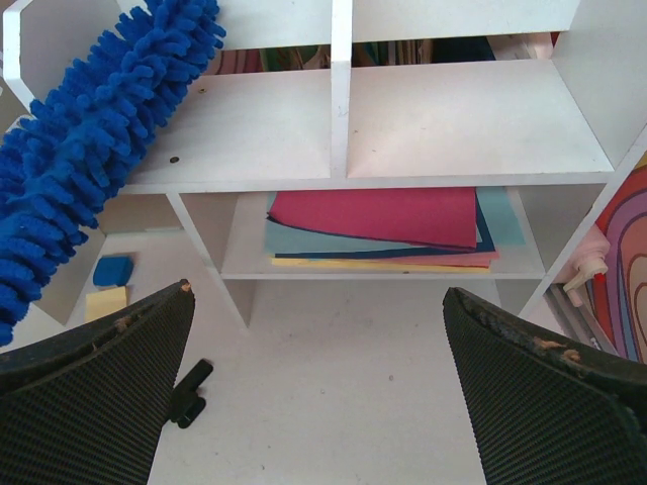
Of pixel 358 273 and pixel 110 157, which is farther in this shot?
pixel 358 273

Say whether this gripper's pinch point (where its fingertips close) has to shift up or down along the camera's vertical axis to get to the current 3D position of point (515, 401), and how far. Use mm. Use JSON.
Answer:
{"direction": "down", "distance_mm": 20}

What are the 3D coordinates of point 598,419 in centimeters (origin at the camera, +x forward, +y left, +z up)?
(6.7, -4.7, -2.9)

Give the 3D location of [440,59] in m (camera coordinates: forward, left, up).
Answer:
(0.442, -0.131, 0.209)

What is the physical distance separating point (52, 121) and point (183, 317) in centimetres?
17.5

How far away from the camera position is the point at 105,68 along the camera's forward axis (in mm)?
255

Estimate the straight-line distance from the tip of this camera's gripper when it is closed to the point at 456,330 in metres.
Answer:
0.05

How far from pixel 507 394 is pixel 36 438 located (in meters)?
0.10

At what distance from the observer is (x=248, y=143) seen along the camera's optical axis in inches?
12.47

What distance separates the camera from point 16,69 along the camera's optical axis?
229 millimetres

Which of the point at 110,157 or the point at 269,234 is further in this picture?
the point at 269,234

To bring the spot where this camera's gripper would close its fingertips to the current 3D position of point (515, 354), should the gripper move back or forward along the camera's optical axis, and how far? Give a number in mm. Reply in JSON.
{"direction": "back", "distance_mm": 53}

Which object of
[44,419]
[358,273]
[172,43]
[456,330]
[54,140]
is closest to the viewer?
[44,419]

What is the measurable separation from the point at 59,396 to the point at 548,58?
42.4 centimetres

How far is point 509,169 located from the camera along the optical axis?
0.913 feet

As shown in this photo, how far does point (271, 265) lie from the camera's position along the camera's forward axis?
0.40 m

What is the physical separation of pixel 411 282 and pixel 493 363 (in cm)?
41.6

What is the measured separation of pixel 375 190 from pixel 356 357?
193 mm

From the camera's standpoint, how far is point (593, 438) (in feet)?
0.23

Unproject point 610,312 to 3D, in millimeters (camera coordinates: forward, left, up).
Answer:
(483, -350, -80)

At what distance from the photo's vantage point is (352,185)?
0.957 feet

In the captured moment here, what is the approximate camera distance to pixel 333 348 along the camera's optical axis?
47.3 cm

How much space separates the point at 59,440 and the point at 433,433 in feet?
1.32

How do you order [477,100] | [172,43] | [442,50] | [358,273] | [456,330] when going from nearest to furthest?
[456,330] < [172,43] < [477,100] < [358,273] < [442,50]

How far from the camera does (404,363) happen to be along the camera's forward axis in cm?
45.6

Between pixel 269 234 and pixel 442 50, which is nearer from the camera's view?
pixel 269 234

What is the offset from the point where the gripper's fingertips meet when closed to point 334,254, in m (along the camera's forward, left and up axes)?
(0.238, -0.013, 0.010)
